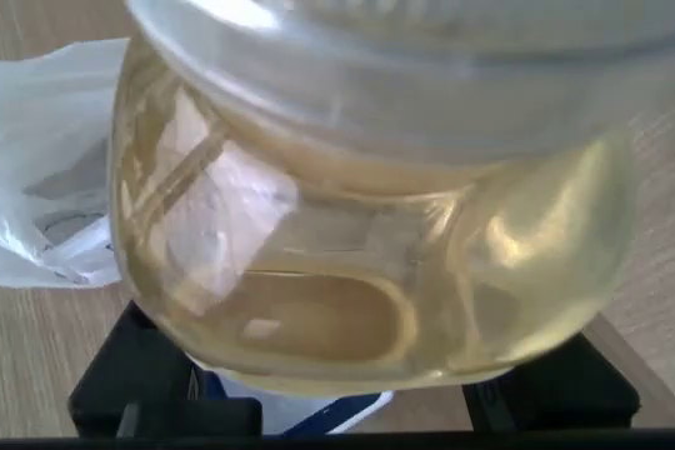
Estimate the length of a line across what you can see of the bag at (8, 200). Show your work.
Real size ≈ 16.8 cm
Endpoints: (8, 61), (8, 285)
Size in pixels = 285 - 61 = 224 px
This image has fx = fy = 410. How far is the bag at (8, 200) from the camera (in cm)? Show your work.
Depth = focal length · real size / size in pixels = 410 · 16.8 / 224 = 30.8 cm
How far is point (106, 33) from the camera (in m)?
0.452
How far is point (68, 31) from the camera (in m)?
0.444
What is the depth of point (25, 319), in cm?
27.6
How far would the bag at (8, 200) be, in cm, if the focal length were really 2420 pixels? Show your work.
Depth = focal length · real size / size in pixels = 2420 · 16.8 / 224 = 181.5 cm
